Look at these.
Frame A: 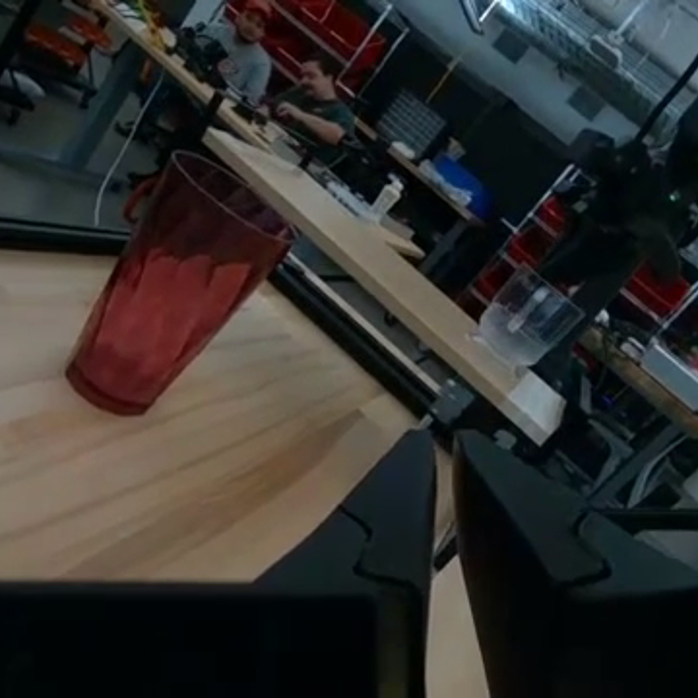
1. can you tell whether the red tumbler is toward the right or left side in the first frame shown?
left
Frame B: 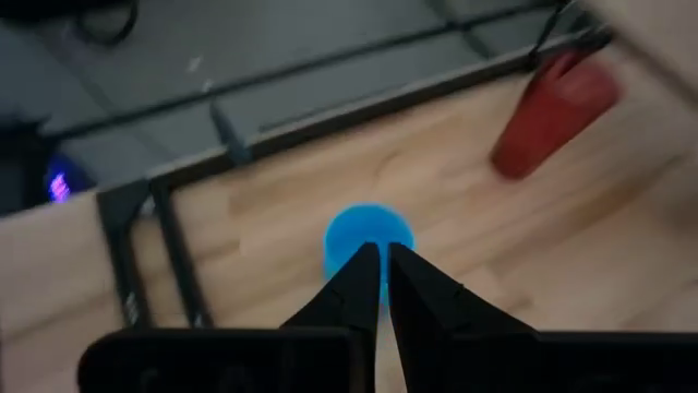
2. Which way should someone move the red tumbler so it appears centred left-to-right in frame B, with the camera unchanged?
left
